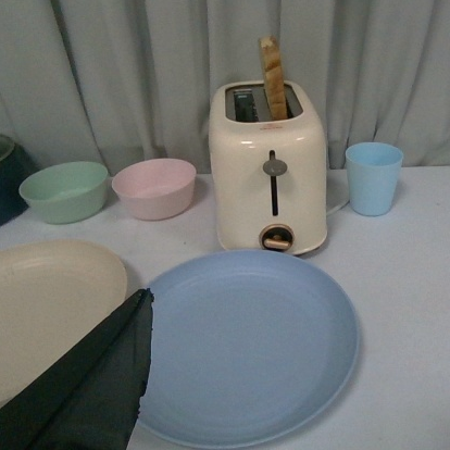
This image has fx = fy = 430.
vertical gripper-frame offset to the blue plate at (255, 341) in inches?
down 10.1 in

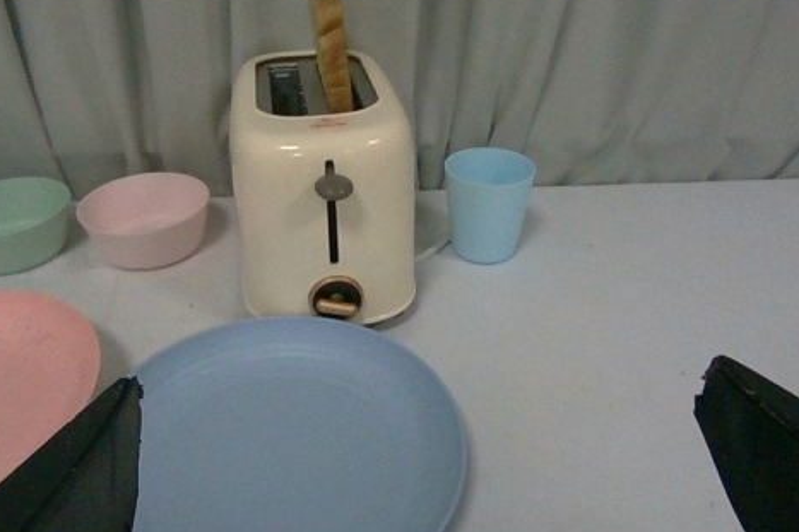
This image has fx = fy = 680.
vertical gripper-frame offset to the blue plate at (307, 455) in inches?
down 10.0 in

